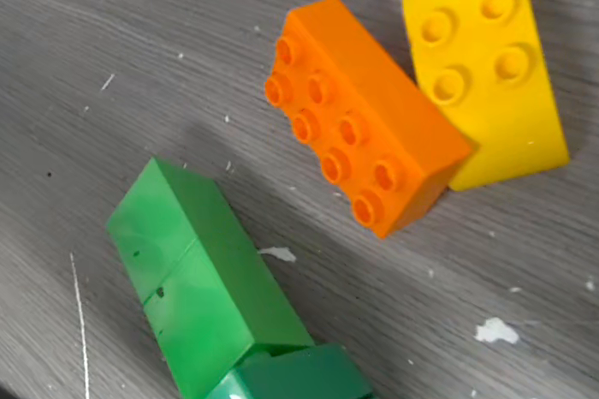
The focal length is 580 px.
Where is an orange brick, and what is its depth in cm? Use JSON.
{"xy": [383, 139], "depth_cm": 15.6}
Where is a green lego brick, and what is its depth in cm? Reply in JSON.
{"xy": [275, 396], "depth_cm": 14.5}
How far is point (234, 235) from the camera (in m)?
0.199
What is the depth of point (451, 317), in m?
0.174
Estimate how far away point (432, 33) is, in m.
0.162
